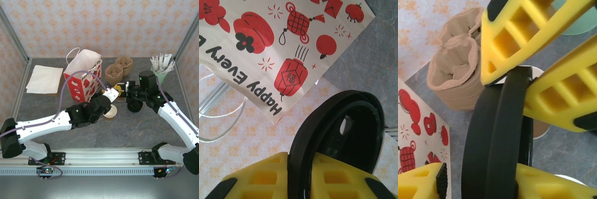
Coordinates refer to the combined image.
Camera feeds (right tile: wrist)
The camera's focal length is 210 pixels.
(1) what's the real distance the black lid located at (x=497, y=142) to the spot at pixel (x=450, y=137)
Solution: 37.4 cm.
(2) Who's closer to the camera, the black lid located at (x=497, y=142) or the spot at pixel (x=437, y=161)?
Solution: The black lid located at (x=497, y=142).
(3) Depth to the spot at pixel (x=419, y=134), please.
Solution: 31.7 cm.
(4) Can you tell if the spot at pixel (x=450, y=137) is more than 99 cm away from the camera? Reply YES or NO.
Solution: NO.
(5) If I'm looking through this camera, how far away is the spot at pixel (x=588, y=48)?
Solution: 6.7 cm.
(6) What distance is the spot at pixel (x=543, y=105) from the camera at?
Solution: 8.8 cm.
(7) How far is it from the spot at pixel (x=437, y=161) over to the spot at pixel (x=419, y=134)?
Solution: 6.5 cm.
